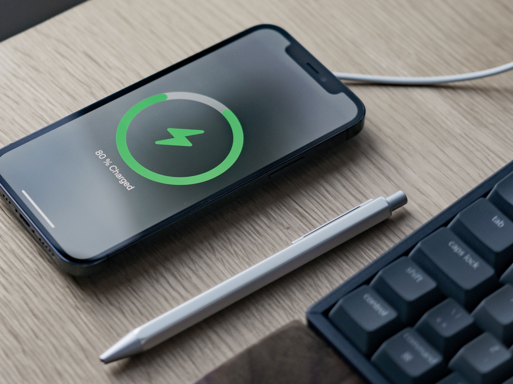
dist the keyboard keycap @ x=455, y=268 to the pen clip @ x=333, y=220 ... 56 millimetres
lens-to-pen clip distance ... 331 millimetres
depth to the keyboard keycap @ x=455, y=268 ... 294 millimetres
distance from the spot at pixel x=243, y=274 to the spot at pixel x=240, y=325 ... 19 millimetres
range the spot at pixel x=63, y=269 to the spot at pixel x=439, y=267 ... 140 millimetres
depth at the spot at pixel x=243, y=274 ... 316 millimetres
viewer distance to the spot at pixel x=439, y=267 ... 295 millimetres
